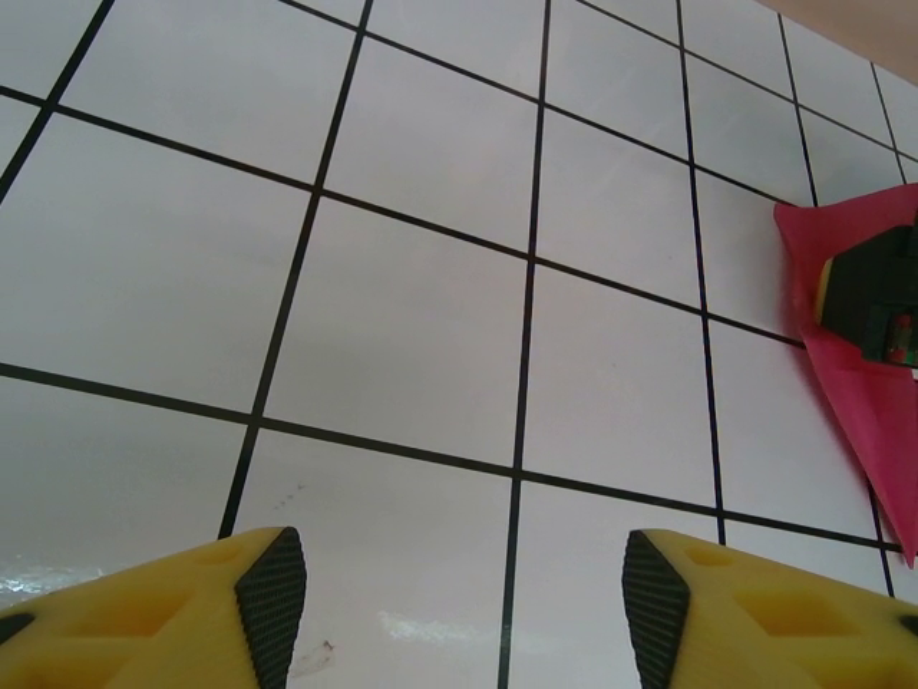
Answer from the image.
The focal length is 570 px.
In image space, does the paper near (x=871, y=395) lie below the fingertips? No.
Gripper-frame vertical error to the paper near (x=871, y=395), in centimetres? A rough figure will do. 8 cm down.
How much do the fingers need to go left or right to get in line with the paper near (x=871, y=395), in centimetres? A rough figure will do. 22 cm right.
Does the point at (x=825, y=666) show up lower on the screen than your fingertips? Yes.
